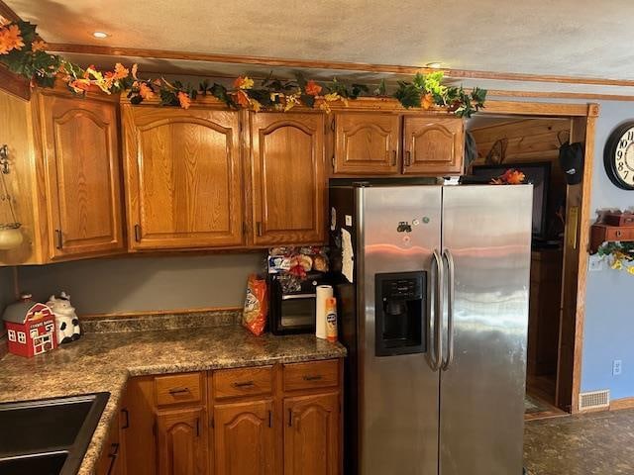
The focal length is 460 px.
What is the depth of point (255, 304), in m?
2.598
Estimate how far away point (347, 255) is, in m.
2.350
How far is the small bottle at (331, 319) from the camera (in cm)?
249.2
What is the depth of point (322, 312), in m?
2.516
